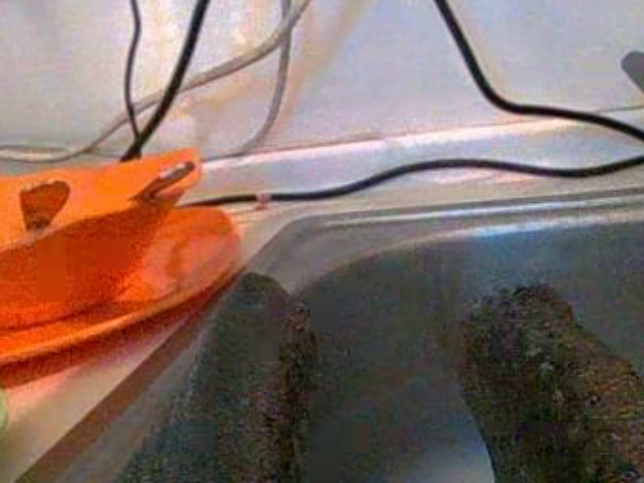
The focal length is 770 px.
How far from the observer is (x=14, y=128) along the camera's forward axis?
616mm

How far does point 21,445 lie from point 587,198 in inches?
12.79

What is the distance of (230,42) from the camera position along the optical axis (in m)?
0.536

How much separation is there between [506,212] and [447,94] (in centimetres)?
10.9

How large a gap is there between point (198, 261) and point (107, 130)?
199 millimetres

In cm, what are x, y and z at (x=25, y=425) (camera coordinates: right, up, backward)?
(-11.2, -6.9, -28.7)

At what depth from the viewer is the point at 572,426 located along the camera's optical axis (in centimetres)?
7.1

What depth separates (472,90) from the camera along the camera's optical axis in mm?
511

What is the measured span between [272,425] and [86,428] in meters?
0.231

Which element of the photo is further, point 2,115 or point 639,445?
point 2,115

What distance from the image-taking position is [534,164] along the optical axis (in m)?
0.497

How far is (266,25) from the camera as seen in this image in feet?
1.718

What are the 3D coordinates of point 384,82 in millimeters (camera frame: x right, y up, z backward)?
(43, 108, -524)

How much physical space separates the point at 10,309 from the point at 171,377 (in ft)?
0.341

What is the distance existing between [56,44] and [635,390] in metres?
0.581

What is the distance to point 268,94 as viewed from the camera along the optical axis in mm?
539

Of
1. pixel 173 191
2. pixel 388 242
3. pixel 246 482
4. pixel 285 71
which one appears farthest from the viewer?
pixel 285 71

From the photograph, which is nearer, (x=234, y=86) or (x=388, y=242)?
(x=388, y=242)

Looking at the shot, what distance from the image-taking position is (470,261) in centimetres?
43.8

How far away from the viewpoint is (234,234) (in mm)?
446

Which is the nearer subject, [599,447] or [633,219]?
[599,447]

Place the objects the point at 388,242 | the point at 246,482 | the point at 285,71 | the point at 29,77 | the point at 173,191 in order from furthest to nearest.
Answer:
the point at 29,77
the point at 285,71
the point at 388,242
the point at 173,191
the point at 246,482

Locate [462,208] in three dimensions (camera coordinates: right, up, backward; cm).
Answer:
(8.5, 2.0, -46.2)
